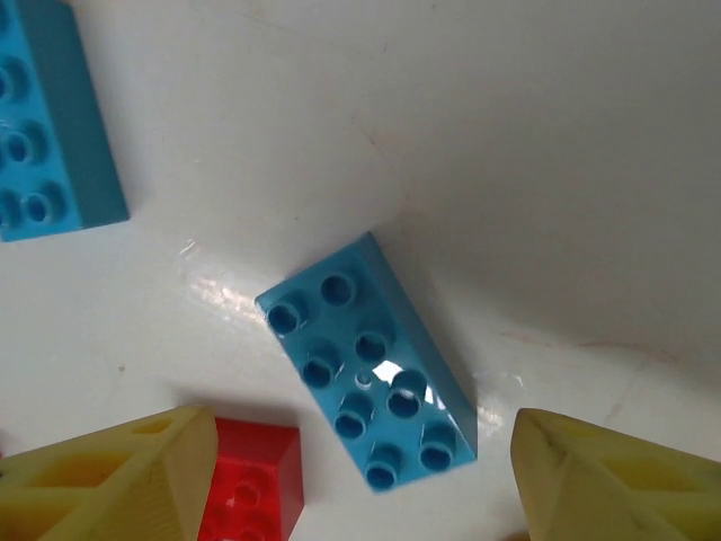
**Q: distance between the blue oblong brick @ (372, 361) and the red brick @ (254, 490)?**
5.8 cm

**need distance the surface at (332, 468) to the surface at (359, 90)**
11.6 cm

**Guess how far the blue oblong brick @ (372, 361) is from the lens.**
10.9 cm

**I wonder if the surface at (332, 468) is further away from the camera than the surface at (667, 346).**
yes

